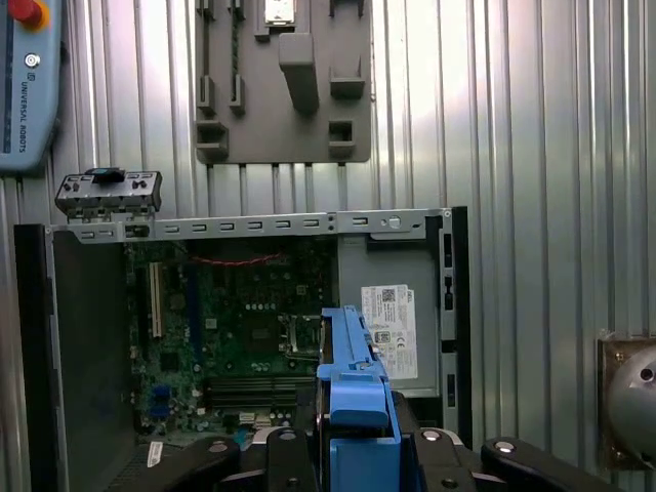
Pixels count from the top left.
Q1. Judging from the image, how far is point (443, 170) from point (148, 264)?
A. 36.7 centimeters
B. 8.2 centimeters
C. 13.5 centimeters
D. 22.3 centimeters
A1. A.

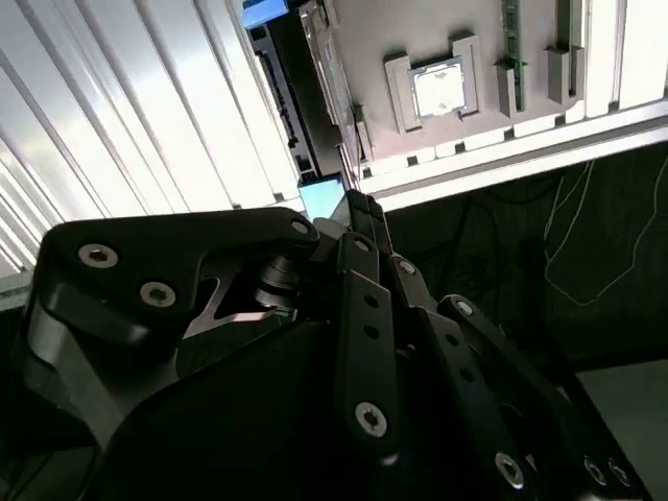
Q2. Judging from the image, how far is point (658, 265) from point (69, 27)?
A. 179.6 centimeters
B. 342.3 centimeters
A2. A.

